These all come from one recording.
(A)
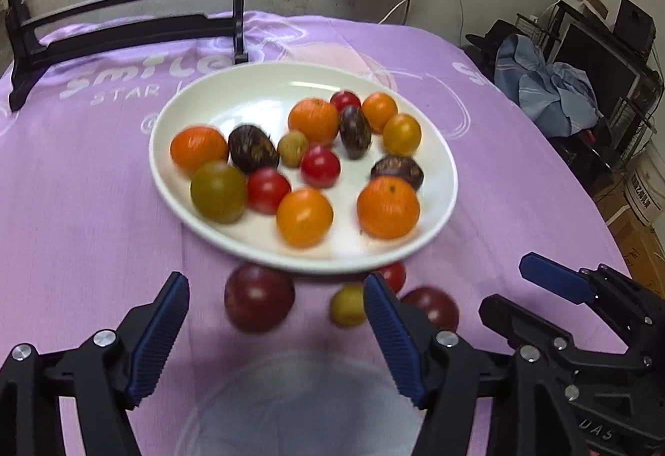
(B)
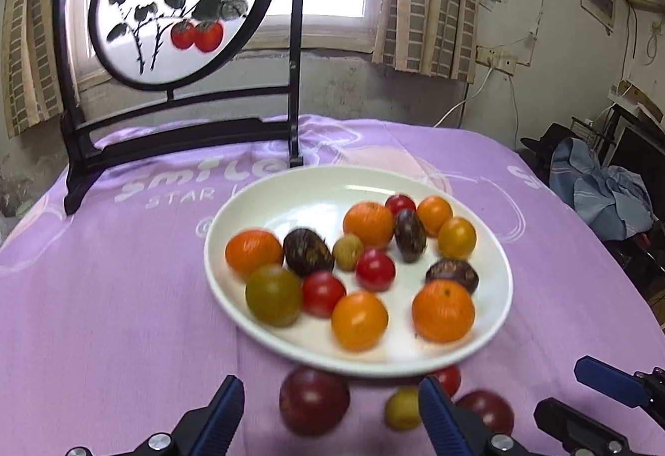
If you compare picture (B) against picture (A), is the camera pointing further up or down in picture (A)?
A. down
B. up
A
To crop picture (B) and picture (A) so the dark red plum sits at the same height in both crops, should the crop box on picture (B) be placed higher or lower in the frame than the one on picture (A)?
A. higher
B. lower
B
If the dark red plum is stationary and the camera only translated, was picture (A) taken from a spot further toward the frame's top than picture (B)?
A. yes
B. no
B
